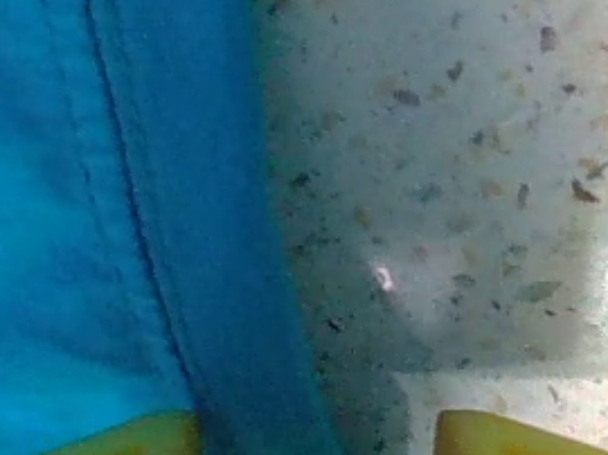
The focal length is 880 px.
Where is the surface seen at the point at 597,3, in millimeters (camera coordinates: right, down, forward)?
(28, -21, 82)

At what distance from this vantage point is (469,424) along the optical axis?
87 millimetres

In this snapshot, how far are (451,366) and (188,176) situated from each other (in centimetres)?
3.9

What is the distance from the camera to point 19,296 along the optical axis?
0.331ft

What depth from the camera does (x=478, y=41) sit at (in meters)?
0.085

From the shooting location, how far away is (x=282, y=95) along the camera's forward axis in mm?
90

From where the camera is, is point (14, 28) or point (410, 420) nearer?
point (14, 28)

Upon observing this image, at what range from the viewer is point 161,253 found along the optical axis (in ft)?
0.303

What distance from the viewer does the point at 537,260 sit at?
96mm

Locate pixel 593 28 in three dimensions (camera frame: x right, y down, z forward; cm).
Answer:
(2.8, -1.9, 8.3)

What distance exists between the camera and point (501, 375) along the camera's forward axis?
104 mm

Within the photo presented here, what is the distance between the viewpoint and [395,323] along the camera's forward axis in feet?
0.334

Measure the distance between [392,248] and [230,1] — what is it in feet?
0.108

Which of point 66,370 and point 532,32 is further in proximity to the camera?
point 66,370

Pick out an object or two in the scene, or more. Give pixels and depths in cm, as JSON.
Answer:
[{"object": "stitched hem", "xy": [167, 143], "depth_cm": 8.7}]

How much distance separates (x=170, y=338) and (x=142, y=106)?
1.07 inches

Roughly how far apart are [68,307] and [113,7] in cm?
3.6
